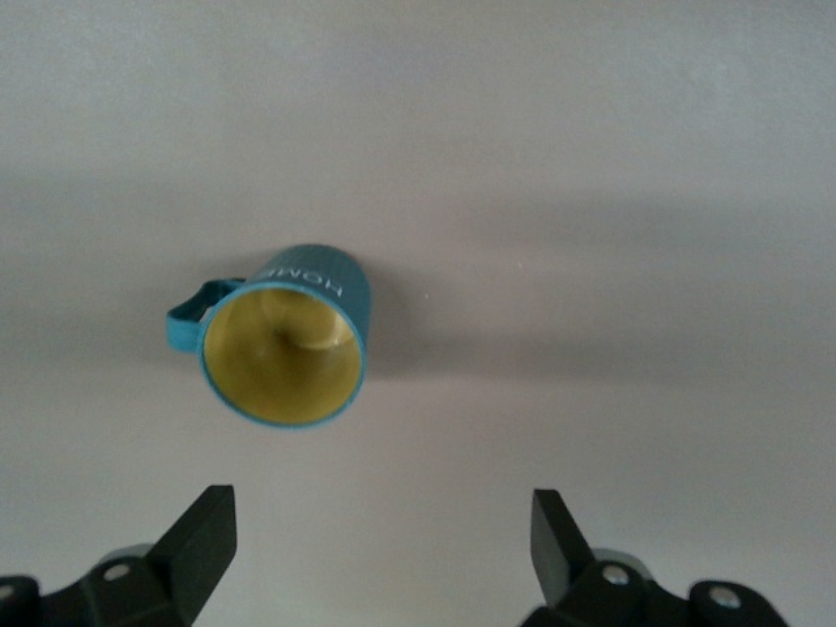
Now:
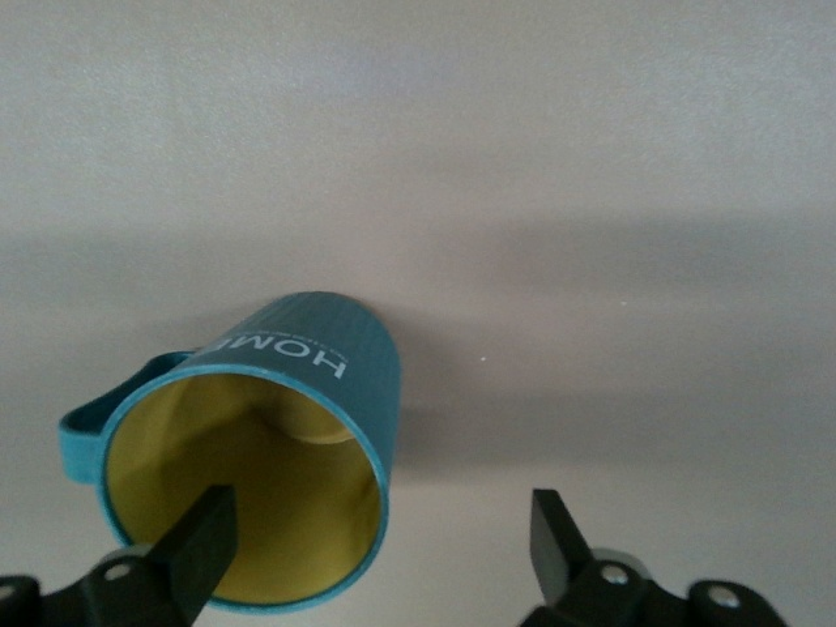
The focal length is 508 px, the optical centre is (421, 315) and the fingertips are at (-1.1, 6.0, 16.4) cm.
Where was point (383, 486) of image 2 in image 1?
[362, 357]
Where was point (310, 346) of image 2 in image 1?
[322, 277]
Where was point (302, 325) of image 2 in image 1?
[315, 265]
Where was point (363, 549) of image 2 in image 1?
[348, 396]
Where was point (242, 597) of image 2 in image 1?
[269, 418]
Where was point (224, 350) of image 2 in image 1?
[274, 276]
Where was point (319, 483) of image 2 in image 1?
[314, 370]
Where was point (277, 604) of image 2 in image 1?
[291, 424]
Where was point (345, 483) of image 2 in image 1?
[331, 370]
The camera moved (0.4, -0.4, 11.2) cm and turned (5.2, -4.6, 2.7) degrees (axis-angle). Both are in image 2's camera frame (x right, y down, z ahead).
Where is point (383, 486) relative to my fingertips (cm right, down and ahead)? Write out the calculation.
Same point in image 1: (362, 357)
Lens distortion: small
Without the rotation = (362, 357) rotated by (-5.2, 4.6, -2.7) degrees = (406, 405)
Parallax in y = 405 - 486 = -81 px
Pixels from centre = 405 - 315 = 90 px
Depth = (focal length * move down - pixels from centre * move ahead) / parallax = (508 * (-0.4) - 90 * 11.2) / (-81) = (-203.2 - 1008) / (-81) = -1211.2 / (-81) = 15.0 cm
Right of the camera = (x - centre x) * depth / focal length = (383 - 421) * 15.0 / 508 = -1.1 cm
Down from the camera = (y - centre y) * depth / focal length = (486 - 315) * 15.0 / 508 = 5.0 cm
From the fingertips = (right, down, depth) - fingertips = (-1.1, 5.0, 15.0) - (-1.1, 6.0, 16.4) = (0.0, -1.0, -1.4) cm
Is that point where the fingertips would close? maybe
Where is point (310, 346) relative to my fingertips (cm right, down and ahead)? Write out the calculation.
Same point in image 1: (322, 277)
Lens distortion: small
Without the rotation = (322, 277) rotated by (-5.2, 4.6, -2.7) degrees = (363, 327)
Parallax in x = 363 - 310 = 53 px
Pixels from centre = 363 - 421 = -58 px
Depth = (focal length * move right - pixels from centre * move ahead) / parallax = (508 * 0.4 - (-58) * 11.2) / 53 = (203.2 - (-649.6)) / 53 = 852.8 / 53 = 16.1 cm
Right of the camera = (x - centre x) * depth / focal length = (310 - 421) * 16.1 / 508 = -3.5 cm
Down from the camera = (y - centre y) * depth / focal length = (346 - 315) * 16.1 / 508 = 1.0 cm
From the fingertips = (right, down, depth) - fingertips = (-3.5, 1.0, 16.1) - (-1.1, 6.0, 16.4) = (-2.4, -5.0, -0.3) cm
Is that point where the fingertips would close? no
